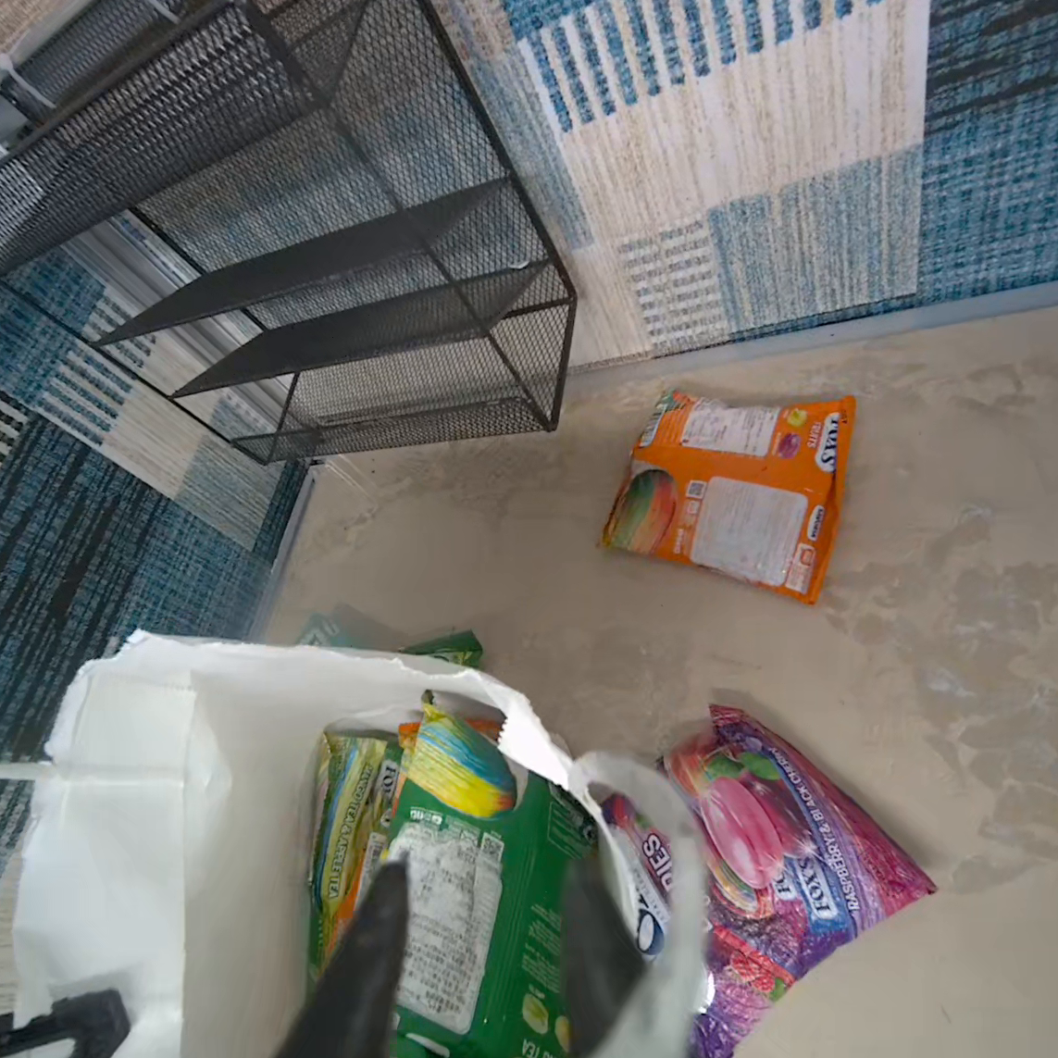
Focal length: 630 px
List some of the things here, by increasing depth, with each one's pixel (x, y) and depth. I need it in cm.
1. green snack bag: [357, 774]; 33.1 cm
2. orange snack bag: [749, 494]; 41.8 cm
3. green snack bag: [463, 648]; 49.1 cm

